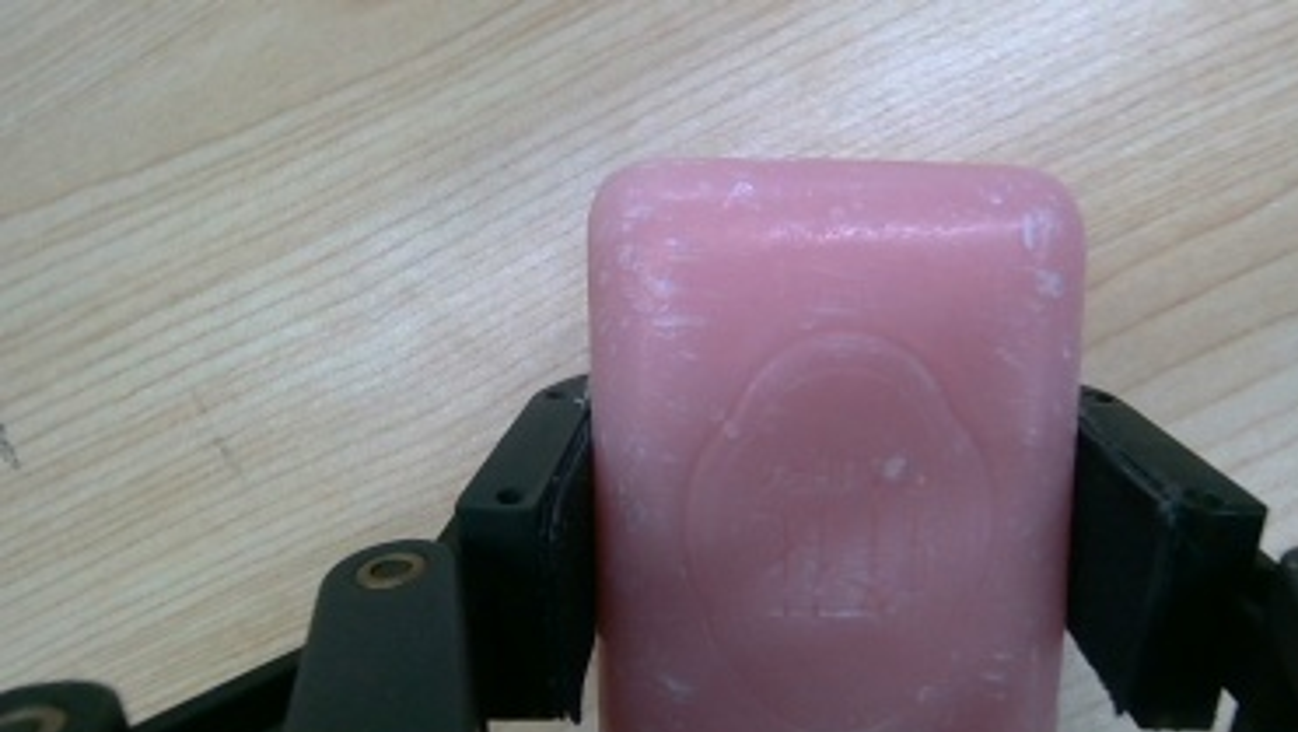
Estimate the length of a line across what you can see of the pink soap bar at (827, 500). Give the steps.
Physical span ~ 4.6 cm
Edges: (600, 500), (1068, 500)
Span in pixels = 1068 - 600 = 468 px
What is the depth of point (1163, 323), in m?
0.126
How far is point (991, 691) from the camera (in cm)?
7.4
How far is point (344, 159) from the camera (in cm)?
12.4
